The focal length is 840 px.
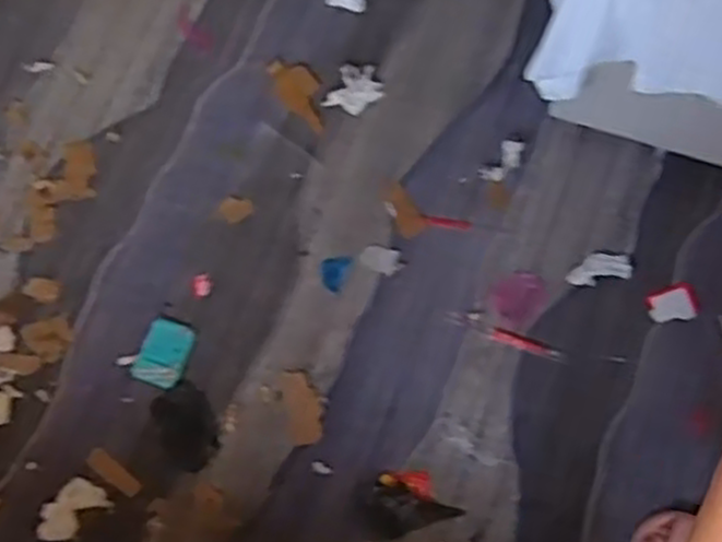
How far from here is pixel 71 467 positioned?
1.350 metres

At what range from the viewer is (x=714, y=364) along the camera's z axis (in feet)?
4.265

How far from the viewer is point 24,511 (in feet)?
4.357

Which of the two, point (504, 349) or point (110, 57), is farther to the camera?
point (110, 57)

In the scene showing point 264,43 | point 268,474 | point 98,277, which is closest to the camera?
point 268,474

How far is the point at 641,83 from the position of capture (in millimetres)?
1176

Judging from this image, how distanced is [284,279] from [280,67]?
0.407 metres

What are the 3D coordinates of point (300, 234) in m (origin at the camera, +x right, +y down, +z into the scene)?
(-0.098, -0.059, 1.437)

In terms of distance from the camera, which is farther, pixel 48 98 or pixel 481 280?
pixel 48 98

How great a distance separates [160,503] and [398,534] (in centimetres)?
37.1

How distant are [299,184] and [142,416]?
0.463 m

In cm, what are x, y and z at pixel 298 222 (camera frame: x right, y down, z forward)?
(-10.2, -7.9, 144.5)

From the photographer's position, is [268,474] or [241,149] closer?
[268,474]

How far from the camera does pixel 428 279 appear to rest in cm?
139.4

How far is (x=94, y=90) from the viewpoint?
1.590 metres

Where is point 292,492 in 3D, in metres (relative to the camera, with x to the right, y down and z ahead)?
(-0.104, 0.341, 1.288)

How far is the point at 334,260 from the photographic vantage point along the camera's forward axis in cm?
141.8

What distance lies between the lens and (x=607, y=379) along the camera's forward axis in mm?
1320

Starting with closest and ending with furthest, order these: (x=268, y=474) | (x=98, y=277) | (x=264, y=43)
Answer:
(x=268, y=474) < (x=98, y=277) < (x=264, y=43)

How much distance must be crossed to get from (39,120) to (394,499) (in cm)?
92.5

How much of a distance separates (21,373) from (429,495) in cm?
68.7

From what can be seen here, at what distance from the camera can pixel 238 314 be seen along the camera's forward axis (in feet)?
4.616

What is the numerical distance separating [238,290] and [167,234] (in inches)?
6.07
